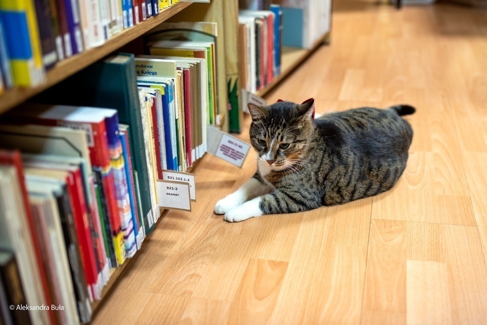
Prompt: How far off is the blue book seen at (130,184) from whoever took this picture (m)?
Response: 1.23

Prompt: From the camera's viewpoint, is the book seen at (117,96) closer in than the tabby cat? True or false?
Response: True

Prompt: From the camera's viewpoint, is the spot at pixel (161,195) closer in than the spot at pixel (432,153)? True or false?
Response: True

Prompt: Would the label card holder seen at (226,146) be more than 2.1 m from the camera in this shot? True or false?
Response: False

